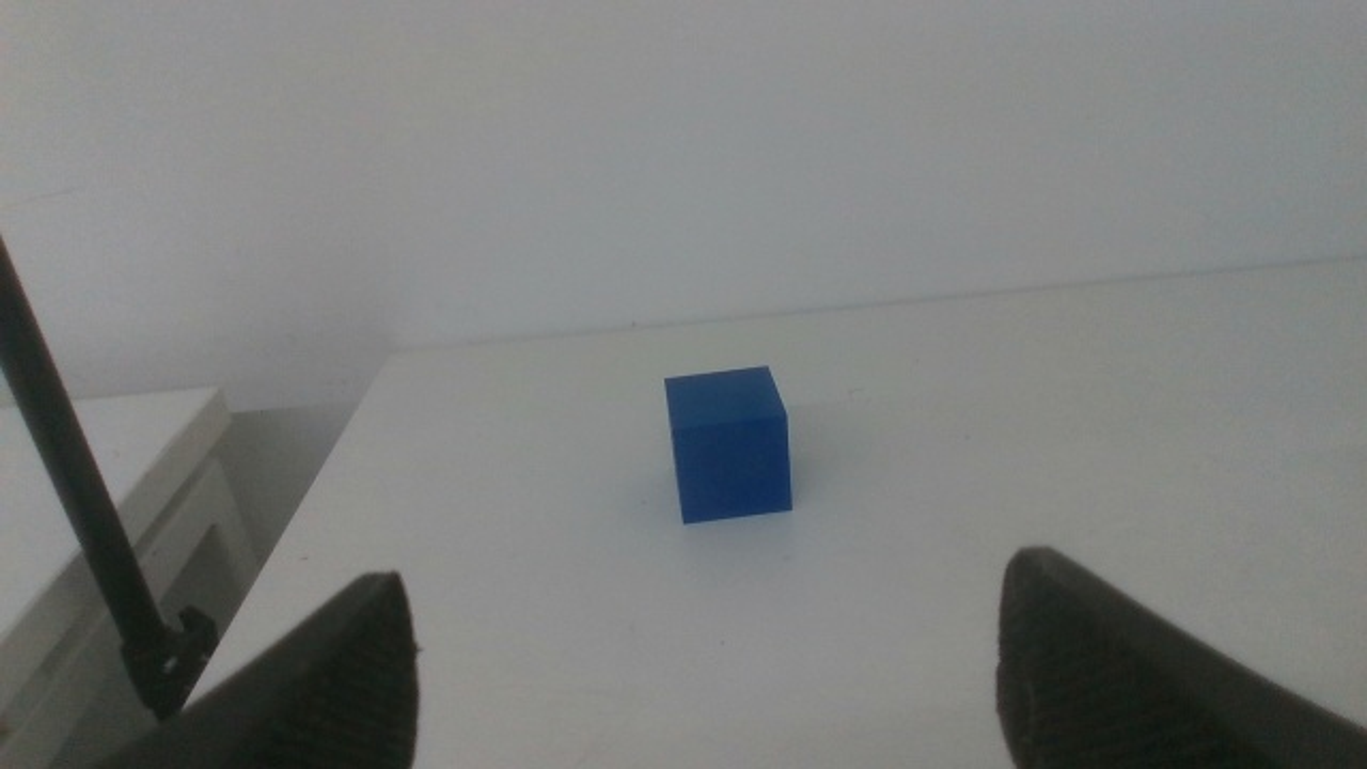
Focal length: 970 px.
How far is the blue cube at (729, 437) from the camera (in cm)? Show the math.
Actual size ≈ 6.6 cm
Edges: (722, 373), (739, 515)
Size in the image = sqrt((739 - 722)^2 + (515 - 373)^2) = 143 px
Distance = focal length * actual size / size in the image = 970 * 6.6 / 143 = 44.8 cm
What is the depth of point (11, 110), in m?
0.57
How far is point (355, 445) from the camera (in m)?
0.54
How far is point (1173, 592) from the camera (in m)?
0.37
